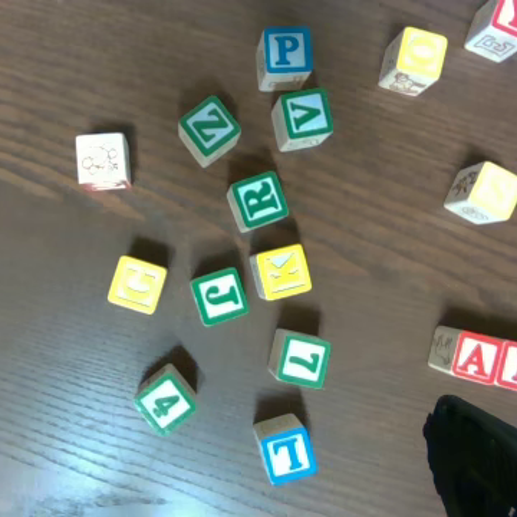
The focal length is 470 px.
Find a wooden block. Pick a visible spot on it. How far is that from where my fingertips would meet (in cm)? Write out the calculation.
Where the fingertips would meet: at (193, 424), depth ≈ 9.5 cm
Wooden block: at (164, 399), depth ≈ 28.8 cm
Ahead = object depth - fingertip depth = 28.8 - 9.5 = 19.3 cm
Right of the fingertips ≈ -2.0 cm
Down from the fingertips ≈ 5.3 cm
Total distance = sqrt(ahead^2 + right^2 + down^2) = sqrt(19.3^2 + (-2.0)^2 + 5.3^2) = 20.1 cm
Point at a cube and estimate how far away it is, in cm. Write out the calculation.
Location: (414, 56)
Opposite edges: (384, 55), (442, 69)
Size in pixels = sqrt((442 - 384)^2 + (69 - 55)^2) = 60 px
Actual size ≈ 3.8 cm
Distance from the camera = focal length * actual size / size in pixels = 470 * 3.8 / 60 = 29.8 cm
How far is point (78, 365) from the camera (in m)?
0.316
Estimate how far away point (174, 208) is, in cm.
32.1
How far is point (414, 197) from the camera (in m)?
0.327
